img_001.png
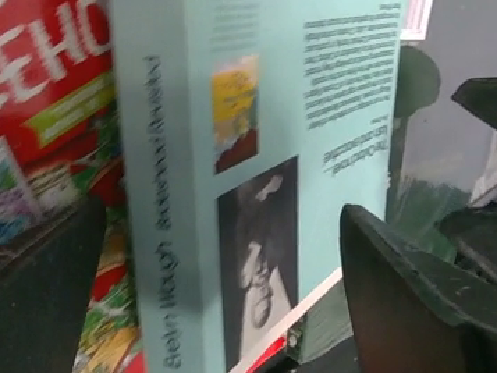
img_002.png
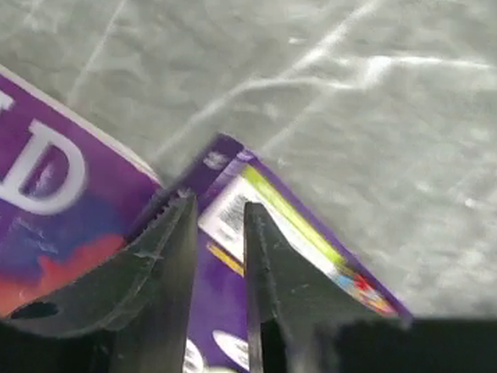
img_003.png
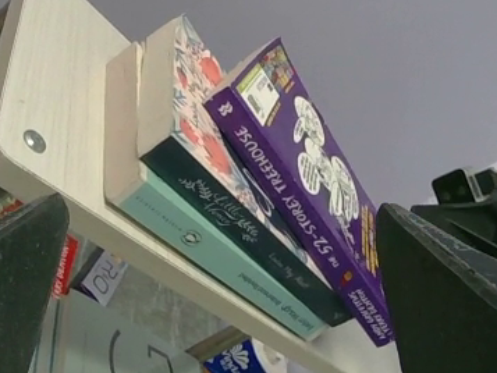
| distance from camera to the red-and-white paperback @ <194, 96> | 12.2 inches |
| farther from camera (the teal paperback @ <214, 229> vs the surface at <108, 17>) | the surface at <108, 17> |
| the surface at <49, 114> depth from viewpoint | 10.3 inches |
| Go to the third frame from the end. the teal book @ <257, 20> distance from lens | 5.7 inches |
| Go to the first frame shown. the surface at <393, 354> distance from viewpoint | 3.9 inches |
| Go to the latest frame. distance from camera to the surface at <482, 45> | 28.9 inches |
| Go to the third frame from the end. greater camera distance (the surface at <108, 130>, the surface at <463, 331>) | the surface at <108, 130> |
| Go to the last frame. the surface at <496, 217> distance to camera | 17.2 inches |
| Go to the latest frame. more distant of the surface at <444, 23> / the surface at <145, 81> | the surface at <444, 23> |
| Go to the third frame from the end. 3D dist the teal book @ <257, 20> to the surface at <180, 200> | 2.1 inches |
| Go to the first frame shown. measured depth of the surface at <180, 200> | 5.5 inches |
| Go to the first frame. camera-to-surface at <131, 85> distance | 5.1 inches |
